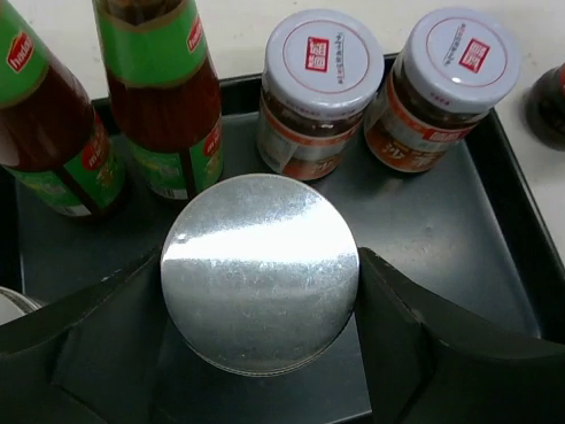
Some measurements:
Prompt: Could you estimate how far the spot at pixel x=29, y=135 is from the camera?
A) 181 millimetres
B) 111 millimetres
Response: A

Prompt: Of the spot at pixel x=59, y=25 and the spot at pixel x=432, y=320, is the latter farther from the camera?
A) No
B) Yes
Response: A

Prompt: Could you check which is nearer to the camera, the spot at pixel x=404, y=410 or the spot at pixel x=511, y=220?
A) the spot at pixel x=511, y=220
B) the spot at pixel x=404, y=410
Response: B

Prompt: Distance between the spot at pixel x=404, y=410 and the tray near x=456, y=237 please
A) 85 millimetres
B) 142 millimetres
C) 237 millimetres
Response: C

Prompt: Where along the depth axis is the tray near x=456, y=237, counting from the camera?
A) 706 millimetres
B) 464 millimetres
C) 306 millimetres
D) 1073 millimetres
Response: C

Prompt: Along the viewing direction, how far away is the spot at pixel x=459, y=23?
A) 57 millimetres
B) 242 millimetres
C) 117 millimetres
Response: B

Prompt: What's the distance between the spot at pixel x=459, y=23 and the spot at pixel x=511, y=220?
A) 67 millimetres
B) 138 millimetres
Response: B

